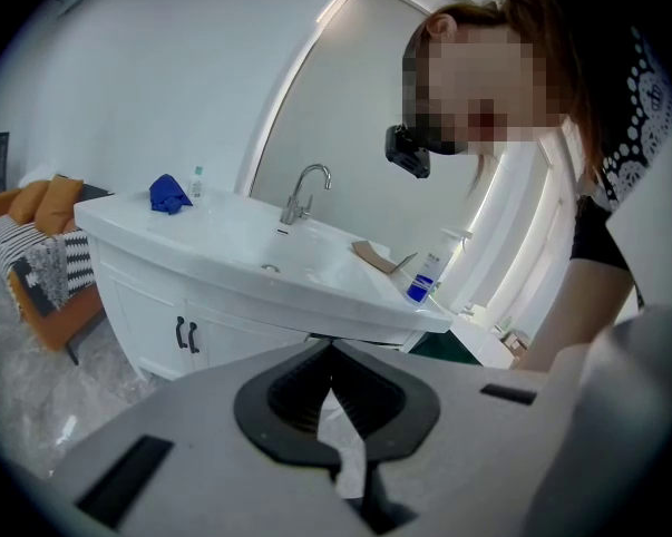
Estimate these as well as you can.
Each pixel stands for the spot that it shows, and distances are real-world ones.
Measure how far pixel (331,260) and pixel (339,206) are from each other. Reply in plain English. It's about 0.384m.
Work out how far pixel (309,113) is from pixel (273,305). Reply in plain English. The distance is about 0.913m.
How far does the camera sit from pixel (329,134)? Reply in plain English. It's 0.711m away.
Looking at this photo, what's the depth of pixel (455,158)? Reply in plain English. I'd estimate 0.872m.
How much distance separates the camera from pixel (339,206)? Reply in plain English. Close to 0.897m.
